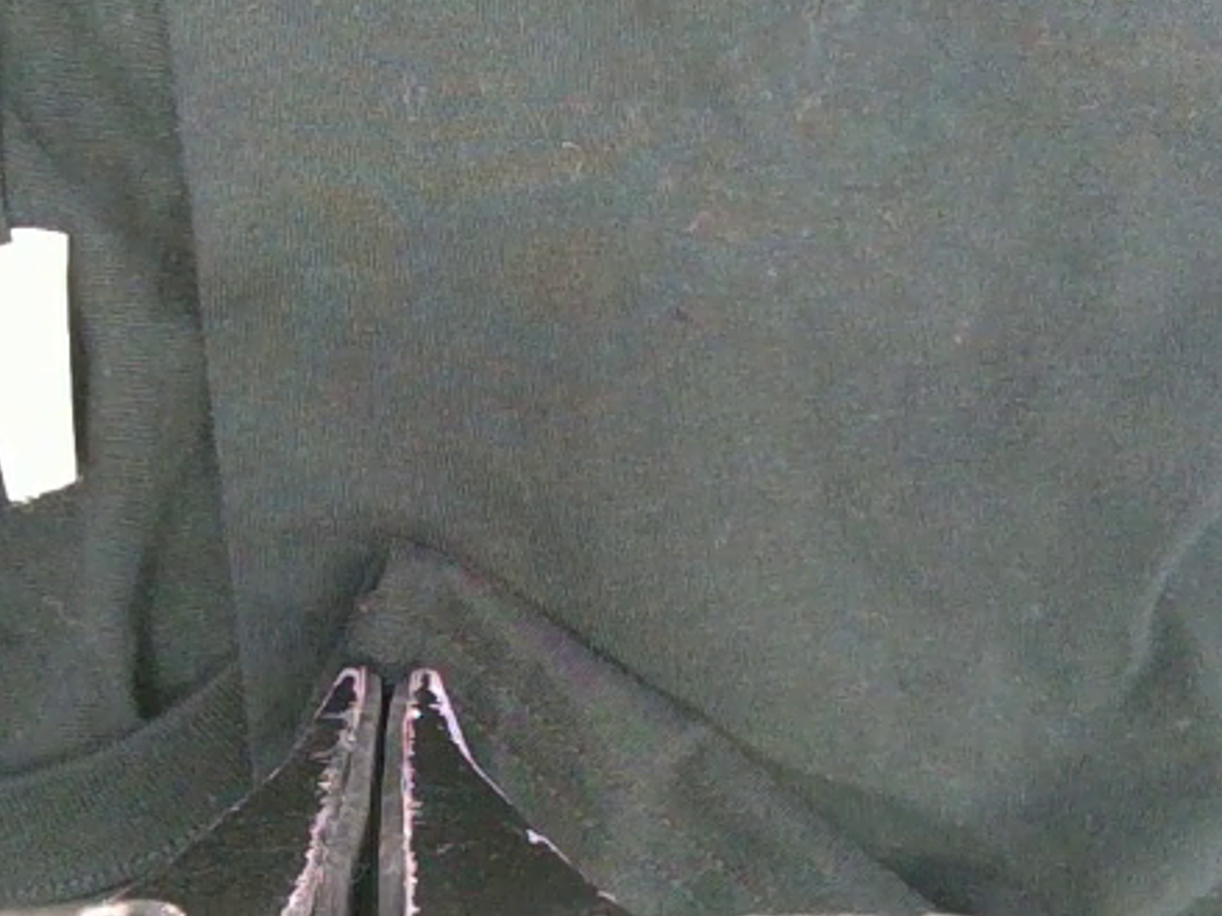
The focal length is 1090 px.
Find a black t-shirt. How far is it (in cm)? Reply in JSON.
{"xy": [711, 293], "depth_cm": 15.4}
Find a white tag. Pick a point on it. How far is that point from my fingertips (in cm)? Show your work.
Where the fingertips would meet: at (395, 684), depth ≈ 14.8 cm
White tag: at (12, 285), depth ≈ 14.0 cm
Forward = object depth - fingertip depth = 14.0 - 14.8 = -0.8 cm
Right of the fingertips ≈ -4.9 cm
Down from the fingertips ≈ -5.3 cm
Straight-line distance = √(forward² + right² + down²) = √((-0.8)² + (-4.9)² + (-5.3)²) = 7.3 cm
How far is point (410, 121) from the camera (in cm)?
14.4
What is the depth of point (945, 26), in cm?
15.0
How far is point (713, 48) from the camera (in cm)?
14.7
